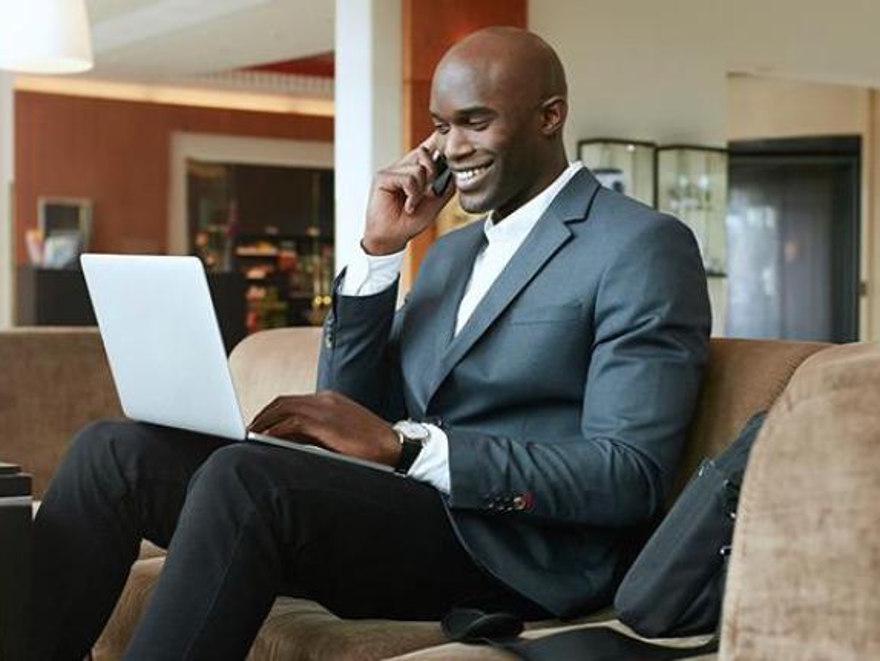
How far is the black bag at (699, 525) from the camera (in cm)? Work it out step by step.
Edge pixels: (753, 416), (703, 634)
True size ~ 26.1 cm
Size in pixels = sqrt((753 - 703)**2 + (634 - 416)**2) = 224 px
Focal length ~ 1630 px
Depth = focal length * true size / size in pixels = 1630 * 26.1 / 224 = 189.9 cm
